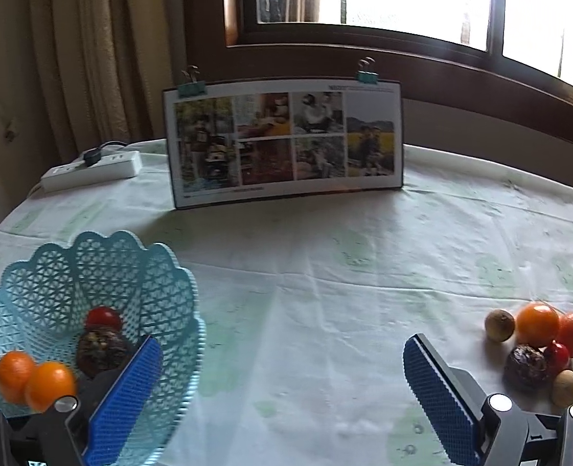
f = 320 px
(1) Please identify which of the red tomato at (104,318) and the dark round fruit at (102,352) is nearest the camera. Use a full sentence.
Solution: Of the two, the red tomato at (104,318) and the dark round fruit at (102,352), the one nearest the camera is the dark round fruit.
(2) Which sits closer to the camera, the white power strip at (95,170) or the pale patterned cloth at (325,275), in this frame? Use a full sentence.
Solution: Weighing the white power strip at (95,170) against the pale patterned cloth at (325,275) for camera distance, the nearer is the pale patterned cloth.
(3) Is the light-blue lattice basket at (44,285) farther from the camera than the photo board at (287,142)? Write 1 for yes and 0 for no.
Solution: 0
